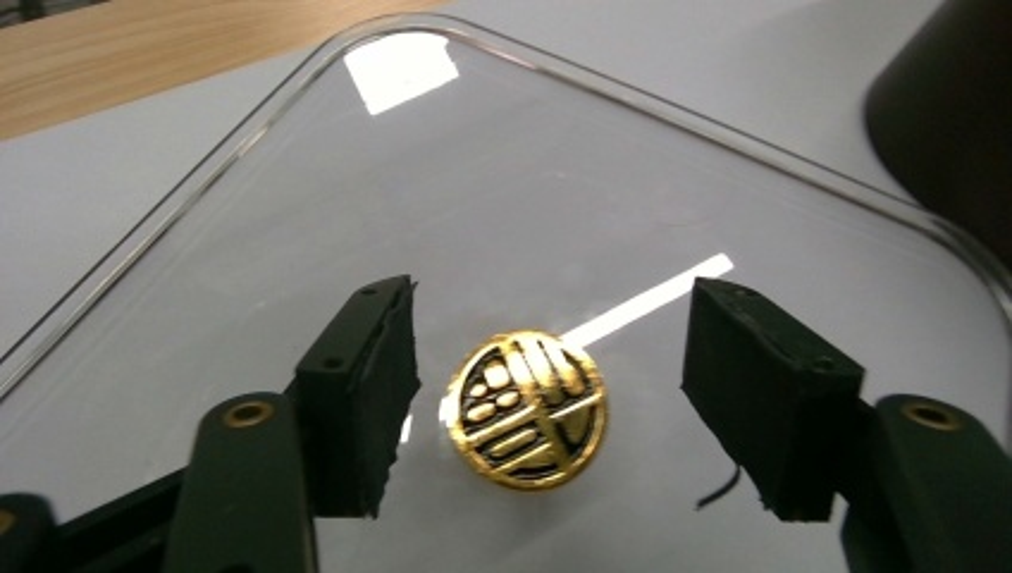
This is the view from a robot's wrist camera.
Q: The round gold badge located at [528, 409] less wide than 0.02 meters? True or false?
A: False
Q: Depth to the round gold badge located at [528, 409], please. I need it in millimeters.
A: 138 millimeters
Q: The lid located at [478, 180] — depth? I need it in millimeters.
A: 175 millimeters
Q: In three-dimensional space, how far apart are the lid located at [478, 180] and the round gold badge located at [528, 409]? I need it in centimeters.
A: 8.0 centimeters
